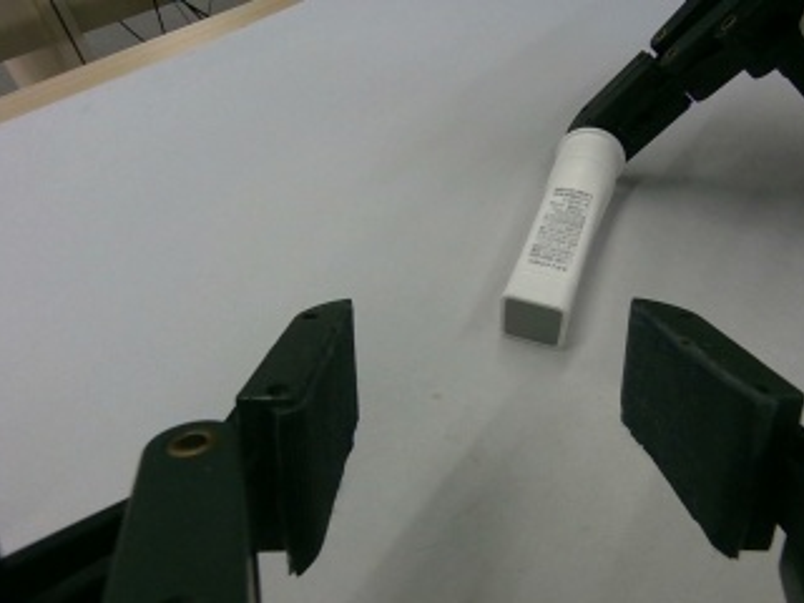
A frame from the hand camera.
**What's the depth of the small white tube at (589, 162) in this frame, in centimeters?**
19.8 centimeters

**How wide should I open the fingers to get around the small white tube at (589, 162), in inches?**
0.8 inches

